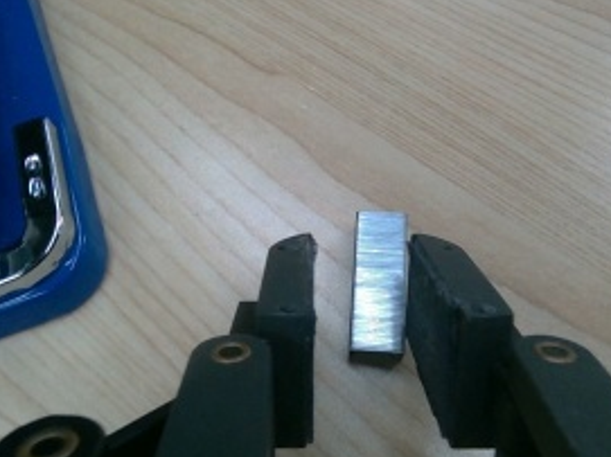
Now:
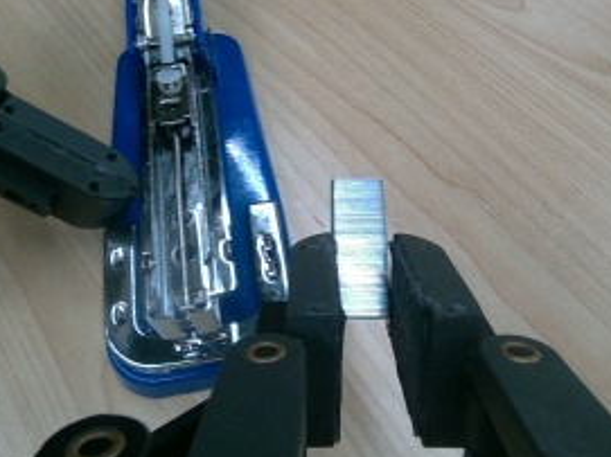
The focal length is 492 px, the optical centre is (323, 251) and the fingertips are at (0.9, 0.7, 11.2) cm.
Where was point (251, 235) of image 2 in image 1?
[14, 157]
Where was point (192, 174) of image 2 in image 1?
out of view
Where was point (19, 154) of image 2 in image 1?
out of view
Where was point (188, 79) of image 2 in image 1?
out of view
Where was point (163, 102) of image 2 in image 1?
out of view
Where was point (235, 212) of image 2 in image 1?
out of view
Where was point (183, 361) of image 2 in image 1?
out of view
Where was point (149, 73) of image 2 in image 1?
out of view
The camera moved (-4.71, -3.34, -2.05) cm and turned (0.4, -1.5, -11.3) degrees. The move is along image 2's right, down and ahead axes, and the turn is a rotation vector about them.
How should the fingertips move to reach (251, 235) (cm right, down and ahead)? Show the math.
In image 1: (14, 157)
Lens distortion: small
Corrected for the turn = (14, 157) rotated by (-0.4, 1.5, 11.3) degrees = (56, 105)
Disparity in x = 56 - 251 = -195 px
Pixels from centre = 56 - 323 = -267 px
Depth = (focal length * move right - pixels from centre * move ahead) / disparity = (492 * (-4.71) - (-267) * (-2.05)) / (-195) = (-2317.32 - 547.35) / (-195) = -2864.67 / (-195) = 14.7 cm
Right of the camera = (x - centre x) * depth / focal length = (251 - 323) * 14.7 / 492 = -2.2 cm
Down from the camera = (y - centre y) * depth / focal length = (235 - 251) * 14.7 / 492 = -0.5 cm
Offset = (right, down, depth) - fingertips = (-2.2, -0.5, 14.7) - (0.9, 0.7, 11.2) = (-3.1, -1.2, 3.5) cm
Between the fingers? no
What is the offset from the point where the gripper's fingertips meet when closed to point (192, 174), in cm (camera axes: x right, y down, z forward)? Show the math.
In image 1: out of view, so can't triangulate
Depth by eye: about 14.3 cm
Right of the camera = (x - centre x) * depth / focal length = (192 - 323) * 14.3 / 492 = -3.8 cm
Down from the camera = (y - centre y) * depth / focal length = (174 - 251) * 14.3 / 492 = -2.2 cm
Offset = (right, down, depth) - fingertips = (-3.8, -2.2, 14.3) - (0.9, 0.7, 11.2) = (-4.7, -2.9, 3.1) cm
Between the fingers? no
